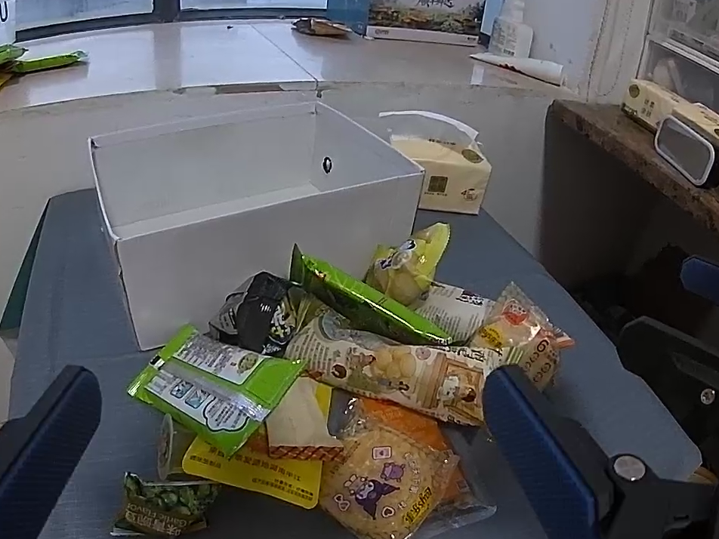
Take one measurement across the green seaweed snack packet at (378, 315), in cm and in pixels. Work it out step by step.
Physical span ≈ 12.3 cm
Endpoints: (290, 264), (428, 344)
Span in pixels = √((428 - 290)² + (344 - 264)²) = 160 px
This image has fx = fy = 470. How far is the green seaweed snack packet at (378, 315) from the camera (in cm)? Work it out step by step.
Depth = focal length × physical span / span in pixels = 470 × 12.3 / 160 = 36.1 cm
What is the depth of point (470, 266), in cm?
50.6
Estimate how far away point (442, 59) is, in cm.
82.3
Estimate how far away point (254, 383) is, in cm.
28.1
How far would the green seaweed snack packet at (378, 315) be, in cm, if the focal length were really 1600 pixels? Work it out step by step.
Depth = focal length × physical span / span in pixels = 1600 × 12.3 / 160 = 123.0 cm
